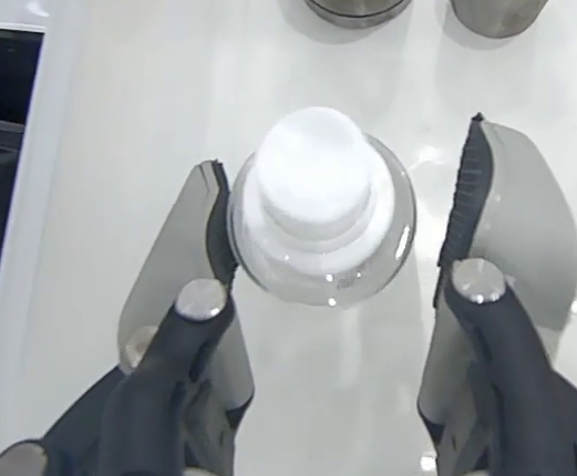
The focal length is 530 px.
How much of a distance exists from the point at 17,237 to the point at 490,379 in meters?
0.097

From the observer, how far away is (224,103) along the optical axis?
0.215m

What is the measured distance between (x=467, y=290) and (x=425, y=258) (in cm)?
11.7

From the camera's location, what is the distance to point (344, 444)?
0.663ft

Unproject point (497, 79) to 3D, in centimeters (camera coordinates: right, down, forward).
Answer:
(8.2, -6.3, 20.0)

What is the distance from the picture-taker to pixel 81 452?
8.2cm

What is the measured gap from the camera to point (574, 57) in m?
0.196

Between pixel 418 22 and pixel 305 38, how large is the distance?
48mm

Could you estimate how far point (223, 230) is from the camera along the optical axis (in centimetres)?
11.1

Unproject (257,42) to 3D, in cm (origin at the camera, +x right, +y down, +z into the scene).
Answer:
(-1.5, -8.1, 21.5)

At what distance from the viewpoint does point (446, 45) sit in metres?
0.204

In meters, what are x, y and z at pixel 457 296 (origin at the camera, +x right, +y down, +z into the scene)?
(0.027, 0.010, 0.086)

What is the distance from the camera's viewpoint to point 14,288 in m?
0.117

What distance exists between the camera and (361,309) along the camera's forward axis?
203 mm

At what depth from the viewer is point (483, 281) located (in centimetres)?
8.7

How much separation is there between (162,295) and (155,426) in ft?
0.094

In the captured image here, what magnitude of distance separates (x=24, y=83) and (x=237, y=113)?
45.0 cm

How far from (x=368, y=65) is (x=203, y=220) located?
129 millimetres
